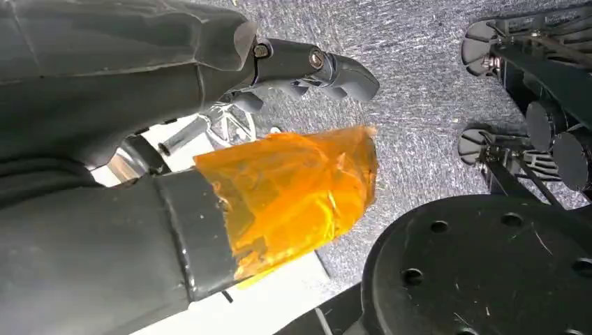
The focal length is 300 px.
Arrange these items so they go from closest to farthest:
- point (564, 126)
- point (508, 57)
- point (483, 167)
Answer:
1. point (564, 126)
2. point (508, 57)
3. point (483, 167)

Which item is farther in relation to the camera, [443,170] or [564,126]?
[443,170]

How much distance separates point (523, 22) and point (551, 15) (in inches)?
1.35

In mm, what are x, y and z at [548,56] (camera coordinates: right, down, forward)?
(350, -159, 418)

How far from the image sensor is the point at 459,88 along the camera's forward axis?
1.982ft

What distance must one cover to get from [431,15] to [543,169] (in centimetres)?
36.5

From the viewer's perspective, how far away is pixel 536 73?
359 mm

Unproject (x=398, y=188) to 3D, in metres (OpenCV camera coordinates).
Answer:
(0.276, 0.056, 0.851)

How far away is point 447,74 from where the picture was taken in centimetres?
60.1

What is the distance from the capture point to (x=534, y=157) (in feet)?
1.85

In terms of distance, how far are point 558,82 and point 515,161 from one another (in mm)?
303

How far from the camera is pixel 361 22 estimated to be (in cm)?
64.4

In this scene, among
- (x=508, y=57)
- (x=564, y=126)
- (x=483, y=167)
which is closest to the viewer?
(x=564, y=126)

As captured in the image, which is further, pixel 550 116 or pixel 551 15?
pixel 551 15

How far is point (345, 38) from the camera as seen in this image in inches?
27.00

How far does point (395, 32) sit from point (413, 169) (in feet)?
1.13

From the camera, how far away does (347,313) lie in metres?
0.18

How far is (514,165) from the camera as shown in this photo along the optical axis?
0.58 m

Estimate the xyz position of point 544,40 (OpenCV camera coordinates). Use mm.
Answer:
(349, -184, 423)

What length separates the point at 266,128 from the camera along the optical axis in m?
1.04

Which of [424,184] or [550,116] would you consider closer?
[550,116]

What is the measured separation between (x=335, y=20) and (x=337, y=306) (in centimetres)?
65.0

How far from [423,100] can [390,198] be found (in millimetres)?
331
